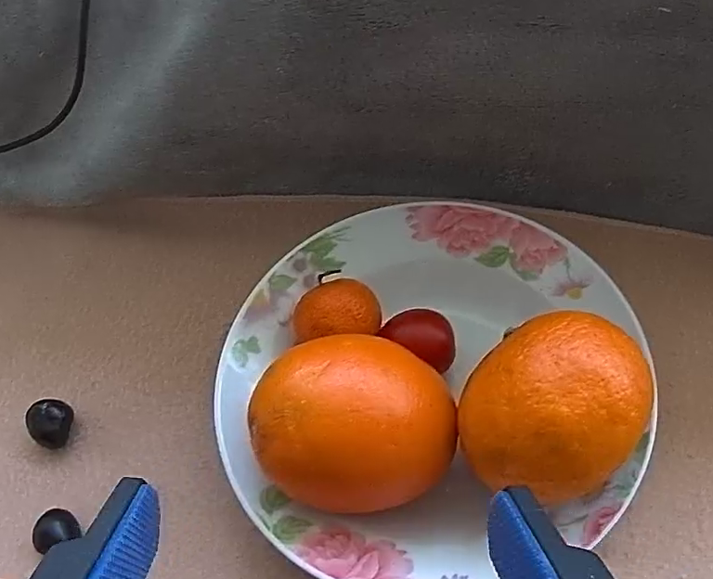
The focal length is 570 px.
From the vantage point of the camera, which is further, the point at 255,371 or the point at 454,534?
the point at 255,371

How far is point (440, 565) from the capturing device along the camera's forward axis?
0.588 ft

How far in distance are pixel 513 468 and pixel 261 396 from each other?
0.273ft

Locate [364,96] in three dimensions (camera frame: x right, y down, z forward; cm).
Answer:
(0.4, -8.0, 22.7)

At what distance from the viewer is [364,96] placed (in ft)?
0.749

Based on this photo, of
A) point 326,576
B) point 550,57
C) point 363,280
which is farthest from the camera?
point 363,280

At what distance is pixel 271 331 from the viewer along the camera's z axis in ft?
0.792

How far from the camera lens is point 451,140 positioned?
0.244 meters

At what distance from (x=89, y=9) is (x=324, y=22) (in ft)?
0.376

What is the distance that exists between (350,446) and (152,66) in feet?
0.604

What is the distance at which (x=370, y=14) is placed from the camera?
19.5 cm

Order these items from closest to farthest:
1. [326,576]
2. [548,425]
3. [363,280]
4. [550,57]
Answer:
[548,425]
[326,576]
[550,57]
[363,280]

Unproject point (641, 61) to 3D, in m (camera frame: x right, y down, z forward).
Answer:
(0.110, -0.090, 0.189)

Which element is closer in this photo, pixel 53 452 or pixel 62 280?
pixel 53 452

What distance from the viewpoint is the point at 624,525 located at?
7.67 inches

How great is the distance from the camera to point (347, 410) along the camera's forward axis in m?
0.171

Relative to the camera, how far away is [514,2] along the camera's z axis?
0.184 metres

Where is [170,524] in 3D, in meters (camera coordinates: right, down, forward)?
(-0.078, 0.099, 0.217)

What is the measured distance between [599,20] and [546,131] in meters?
0.058

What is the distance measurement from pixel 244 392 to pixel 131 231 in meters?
0.149

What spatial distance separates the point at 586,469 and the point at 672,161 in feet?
0.500

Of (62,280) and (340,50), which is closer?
(340,50)

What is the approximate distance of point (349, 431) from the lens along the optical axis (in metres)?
0.170
